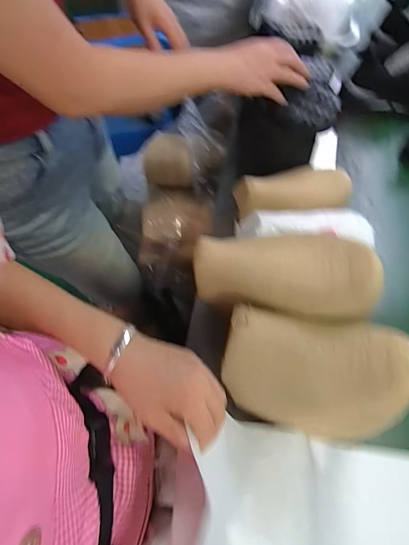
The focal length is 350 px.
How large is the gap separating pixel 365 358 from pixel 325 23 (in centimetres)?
85.9

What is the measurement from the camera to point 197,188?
85.0 cm

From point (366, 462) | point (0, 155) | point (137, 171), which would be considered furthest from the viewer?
point (137, 171)

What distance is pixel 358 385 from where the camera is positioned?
377 mm

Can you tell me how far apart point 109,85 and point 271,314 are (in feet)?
1.024

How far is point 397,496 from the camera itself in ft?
2.162

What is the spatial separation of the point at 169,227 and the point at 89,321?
52.1 centimetres

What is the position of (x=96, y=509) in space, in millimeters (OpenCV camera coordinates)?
(-88, 194, 287)

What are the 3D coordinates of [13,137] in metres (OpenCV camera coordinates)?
(-0.257, -0.182, 0.474)

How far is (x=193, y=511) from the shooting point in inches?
11.44

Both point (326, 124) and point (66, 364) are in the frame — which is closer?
point (66, 364)

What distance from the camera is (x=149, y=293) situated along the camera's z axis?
2.872 ft

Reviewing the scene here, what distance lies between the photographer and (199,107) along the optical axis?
3.204 ft

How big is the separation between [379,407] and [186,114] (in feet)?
2.470

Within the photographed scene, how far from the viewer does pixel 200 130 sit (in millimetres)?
866

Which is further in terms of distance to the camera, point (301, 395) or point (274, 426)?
point (274, 426)

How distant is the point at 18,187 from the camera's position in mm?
520

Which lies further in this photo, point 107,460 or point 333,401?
point 333,401

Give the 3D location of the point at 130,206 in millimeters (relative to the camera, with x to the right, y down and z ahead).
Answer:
(-225, -200, 1073)

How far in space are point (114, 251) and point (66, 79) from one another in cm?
49.6

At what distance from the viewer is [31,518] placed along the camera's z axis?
0.653 ft

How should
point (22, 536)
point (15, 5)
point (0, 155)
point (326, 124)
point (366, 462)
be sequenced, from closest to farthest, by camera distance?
point (22, 536)
point (15, 5)
point (0, 155)
point (326, 124)
point (366, 462)

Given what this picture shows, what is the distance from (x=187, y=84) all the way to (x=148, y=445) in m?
0.449
